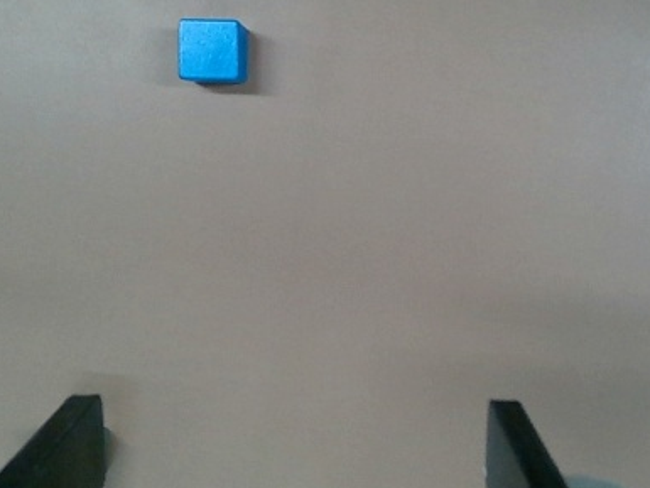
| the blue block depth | 53.3 cm |
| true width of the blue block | 5.5 cm |
